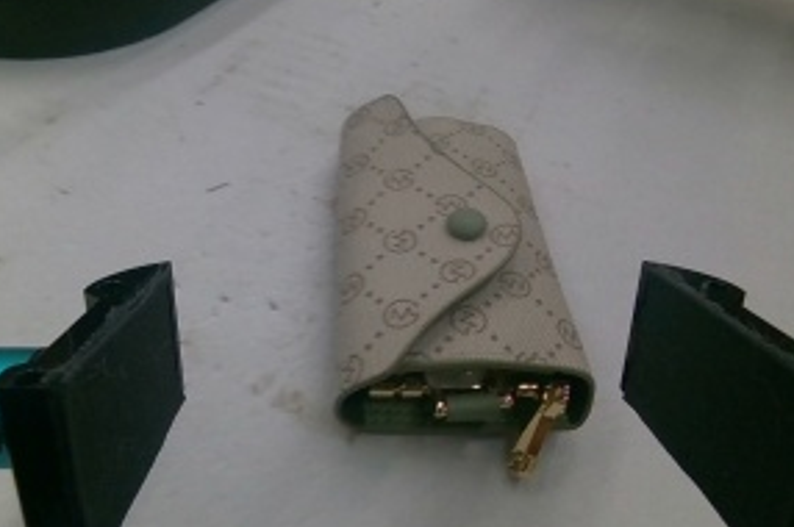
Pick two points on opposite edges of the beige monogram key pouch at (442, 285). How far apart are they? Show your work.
Physical size ≈ 5.8 cm
Edges: (340, 285), (559, 285)
Apparent size = 559 - 340 = 219 px
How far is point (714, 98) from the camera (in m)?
0.280
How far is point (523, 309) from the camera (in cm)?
14.9
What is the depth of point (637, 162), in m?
0.241
